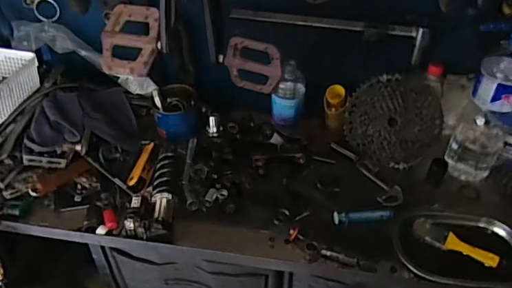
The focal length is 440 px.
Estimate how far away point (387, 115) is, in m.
0.908
